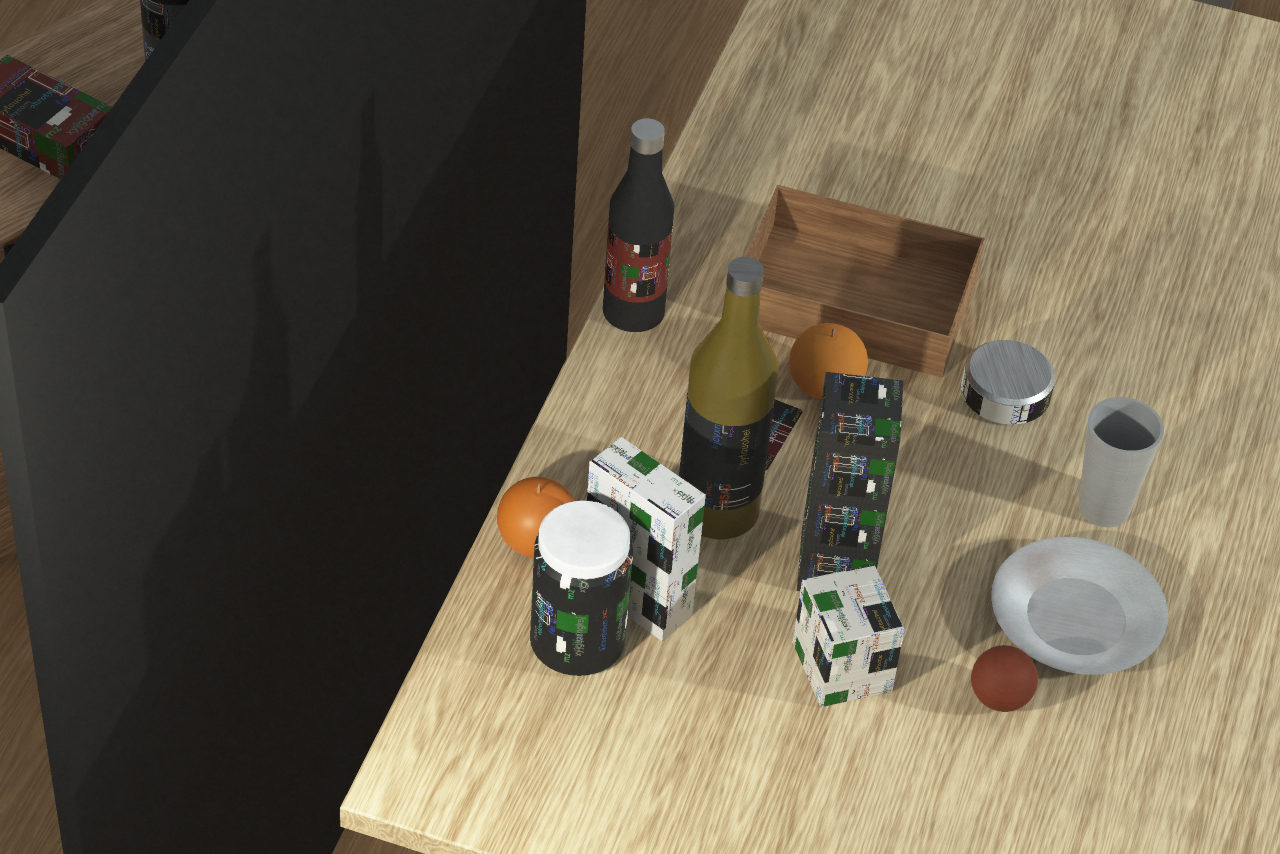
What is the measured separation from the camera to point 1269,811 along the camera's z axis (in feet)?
8.03

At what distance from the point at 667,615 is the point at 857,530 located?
17.9cm

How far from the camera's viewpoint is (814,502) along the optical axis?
8.172 ft

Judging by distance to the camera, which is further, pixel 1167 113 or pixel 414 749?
pixel 1167 113

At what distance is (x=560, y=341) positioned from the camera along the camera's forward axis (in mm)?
3862

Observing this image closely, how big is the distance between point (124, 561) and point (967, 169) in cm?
99.5

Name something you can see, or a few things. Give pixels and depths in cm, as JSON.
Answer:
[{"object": "box", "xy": [654, 532], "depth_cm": 244.4}, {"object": "cup", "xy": [1117, 458], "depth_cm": 257.1}]

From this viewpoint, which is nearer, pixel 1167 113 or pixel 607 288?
pixel 607 288

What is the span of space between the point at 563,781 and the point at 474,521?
4.151 feet

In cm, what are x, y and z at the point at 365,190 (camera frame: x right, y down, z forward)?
(-26.6, -22.9, 282.7)

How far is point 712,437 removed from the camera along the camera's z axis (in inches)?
99.22

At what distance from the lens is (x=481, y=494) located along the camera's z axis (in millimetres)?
3667

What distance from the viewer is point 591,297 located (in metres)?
4.09

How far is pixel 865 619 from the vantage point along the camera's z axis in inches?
96.43

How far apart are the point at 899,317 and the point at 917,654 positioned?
0.41m

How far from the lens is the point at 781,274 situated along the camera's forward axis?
2.85 metres

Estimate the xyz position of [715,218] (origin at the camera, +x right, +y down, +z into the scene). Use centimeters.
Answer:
(7.5, -20.7, 289.8)

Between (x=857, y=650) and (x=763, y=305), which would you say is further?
(x=763, y=305)
